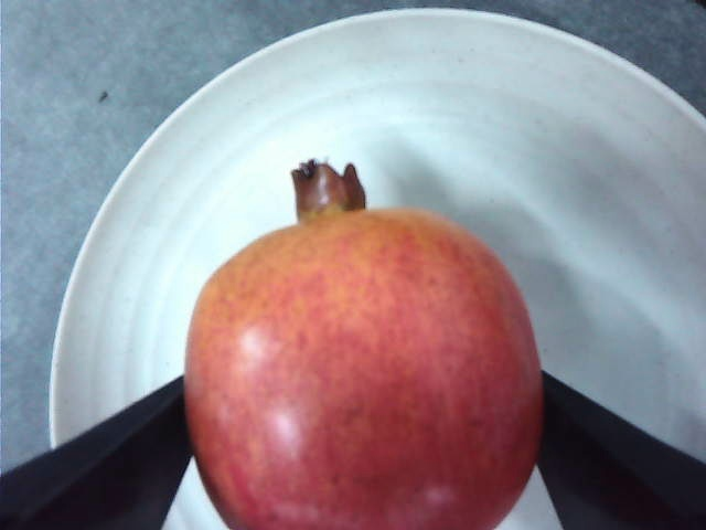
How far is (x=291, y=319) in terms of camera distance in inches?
3.19

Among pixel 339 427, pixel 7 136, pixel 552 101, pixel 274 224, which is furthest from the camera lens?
pixel 7 136

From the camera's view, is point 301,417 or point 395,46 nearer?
point 301,417

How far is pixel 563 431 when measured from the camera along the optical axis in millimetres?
102

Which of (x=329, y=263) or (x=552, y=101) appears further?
(x=552, y=101)

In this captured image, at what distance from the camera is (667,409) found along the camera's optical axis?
125mm

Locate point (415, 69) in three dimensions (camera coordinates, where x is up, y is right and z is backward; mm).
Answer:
(54, 15, -140)

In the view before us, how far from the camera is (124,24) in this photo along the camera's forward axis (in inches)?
7.57

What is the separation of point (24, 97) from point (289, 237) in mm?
173

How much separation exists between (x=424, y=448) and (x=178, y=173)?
11.6cm

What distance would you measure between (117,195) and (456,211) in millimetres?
101

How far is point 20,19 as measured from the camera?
0.208 m

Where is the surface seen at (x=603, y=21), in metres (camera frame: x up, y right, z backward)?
(0.070, 0.070, -0.145)

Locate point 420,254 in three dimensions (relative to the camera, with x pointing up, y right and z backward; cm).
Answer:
(0.2, 1.0, -8.7)

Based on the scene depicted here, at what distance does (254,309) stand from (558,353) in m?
0.088

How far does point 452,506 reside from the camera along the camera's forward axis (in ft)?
0.255

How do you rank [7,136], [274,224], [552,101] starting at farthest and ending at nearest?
[7,136] > [274,224] > [552,101]

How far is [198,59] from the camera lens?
181 millimetres

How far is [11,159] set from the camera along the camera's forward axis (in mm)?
197

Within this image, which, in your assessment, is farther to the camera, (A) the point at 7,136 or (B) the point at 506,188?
(A) the point at 7,136

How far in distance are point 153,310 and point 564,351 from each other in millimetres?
123

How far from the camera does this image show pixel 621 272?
13.3cm

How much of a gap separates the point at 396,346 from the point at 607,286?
0.265 ft
